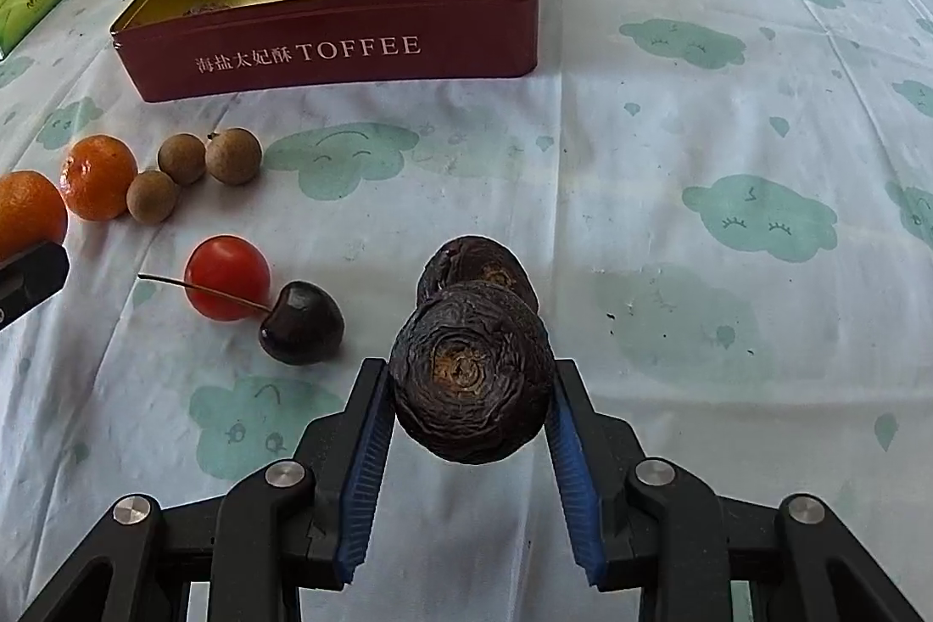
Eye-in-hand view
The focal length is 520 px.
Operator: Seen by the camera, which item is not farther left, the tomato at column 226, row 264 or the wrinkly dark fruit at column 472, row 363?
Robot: the wrinkly dark fruit
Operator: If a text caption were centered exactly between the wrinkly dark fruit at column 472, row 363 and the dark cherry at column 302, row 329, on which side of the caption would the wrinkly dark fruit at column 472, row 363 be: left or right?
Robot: right
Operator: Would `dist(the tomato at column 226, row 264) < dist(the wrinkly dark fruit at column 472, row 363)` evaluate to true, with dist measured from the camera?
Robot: no
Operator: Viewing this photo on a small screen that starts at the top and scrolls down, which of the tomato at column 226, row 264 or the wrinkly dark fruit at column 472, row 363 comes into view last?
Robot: the wrinkly dark fruit
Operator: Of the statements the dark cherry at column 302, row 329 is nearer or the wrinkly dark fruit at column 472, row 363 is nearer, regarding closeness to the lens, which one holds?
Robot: the wrinkly dark fruit is nearer
